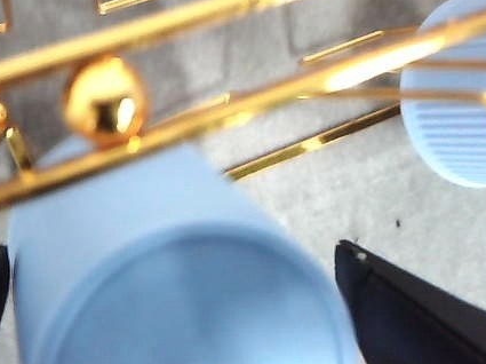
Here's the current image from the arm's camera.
Straight-line range from the fingertips to the cup: 3.8 centimeters.
